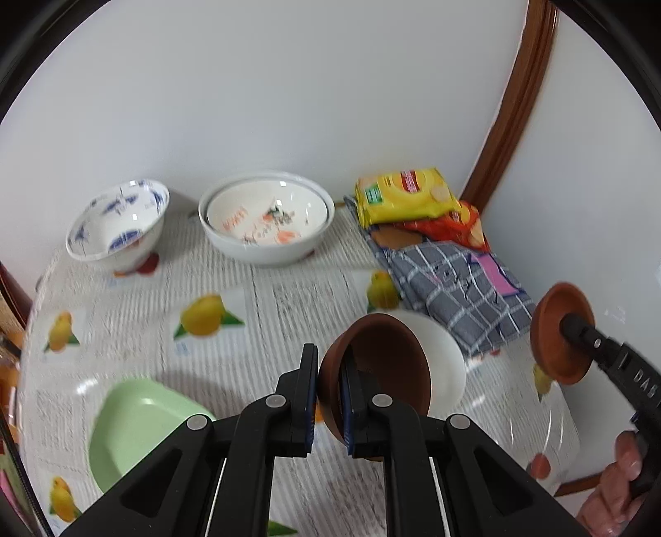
- Let me know the depth of the surface at [327, 462]. Measure in millimeters. Reply in plain English.
- The depth of the surface at [327, 462] is 210 mm.
- At what distance from the camera does the blue-patterned bowl @ [120, 223] appear (millimeters)? Reply in plain English.
- The image puts the blue-patterned bowl @ [120, 223] at a depth of 315 mm.
- The surface at [535, 193] vs the green dish @ [136, 430]: how much deeper into the scene is the first (millimeters)? Reply in plain English.
- The surface at [535, 193] sits deeper in the scene than the green dish @ [136, 430], by 240 mm.
- distance from camera to the wide white bowl @ [267, 223] (millimeters)? Reply in plain English.
- The wide white bowl @ [267, 223] has a depth from the camera of 394 mm.
- If you measured straight from the white dish @ [438, 355] to the surface at [353, 172] with a ruler, what would you get (millimeters)? Reply in plain English.
- Straight-line distance, the white dish @ [438, 355] to the surface at [353, 172]: 372 mm.
- The white dish @ [438, 355] vs the surface at [313, 283]: is the first one farther from the camera?
- no
- Given the surface at [353, 172] and the surface at [323, 70], return the one farther from the camera. Reply in plain English.
- Depth comparison of the surface at [353, 172] and the surface at [323, 70]: the farther is the surface at [353, 172].
- Work out how far the surface at [249, 295] is from the camera's viewpoint. Measure in millimeters. Reply in plain English.
- The surface at [249, 295] appears at a camera distance of 312 mm.
